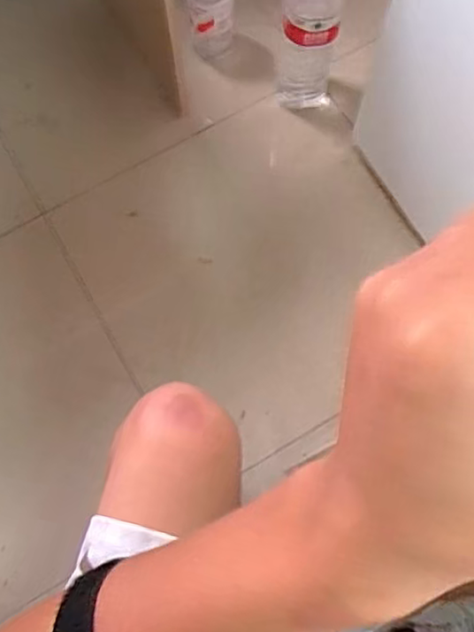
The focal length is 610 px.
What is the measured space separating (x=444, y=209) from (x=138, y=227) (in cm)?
57.4

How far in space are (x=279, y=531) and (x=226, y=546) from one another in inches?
0.96

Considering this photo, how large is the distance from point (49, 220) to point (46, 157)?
0.541 ft

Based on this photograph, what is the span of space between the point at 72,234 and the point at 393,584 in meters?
1.046

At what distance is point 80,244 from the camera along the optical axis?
113.4cm

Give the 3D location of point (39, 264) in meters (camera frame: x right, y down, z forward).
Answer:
(-0.357, -0.094, 1.096)

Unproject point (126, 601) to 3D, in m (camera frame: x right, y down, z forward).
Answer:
(-0.041, 0.104, 0.224)

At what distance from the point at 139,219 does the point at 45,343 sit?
0.970ft

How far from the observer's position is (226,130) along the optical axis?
3.991 feet

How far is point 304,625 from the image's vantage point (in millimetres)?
186

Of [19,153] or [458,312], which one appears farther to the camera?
[19,153]

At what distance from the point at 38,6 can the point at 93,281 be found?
2.168ft

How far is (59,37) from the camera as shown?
130.2 centimetres

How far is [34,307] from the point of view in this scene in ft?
3.516

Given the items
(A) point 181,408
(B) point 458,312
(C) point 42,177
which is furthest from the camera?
(C) point 42,177

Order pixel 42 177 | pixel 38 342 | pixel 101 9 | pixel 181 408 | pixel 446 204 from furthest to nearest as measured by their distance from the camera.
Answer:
1. pixel 101 9
2. pixel 42 177
3. pixel 38 342
4. pixel 446 204
5. pixel 181 408

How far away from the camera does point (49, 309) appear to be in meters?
1.080

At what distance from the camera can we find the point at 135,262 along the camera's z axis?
1.159 m

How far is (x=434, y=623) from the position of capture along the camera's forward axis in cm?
85.5

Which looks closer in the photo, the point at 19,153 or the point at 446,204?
the point at 446,204

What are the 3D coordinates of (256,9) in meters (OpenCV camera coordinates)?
(0.043, -0.669, 1.330)

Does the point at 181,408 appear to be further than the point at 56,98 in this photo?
No

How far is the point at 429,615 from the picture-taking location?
0.862m
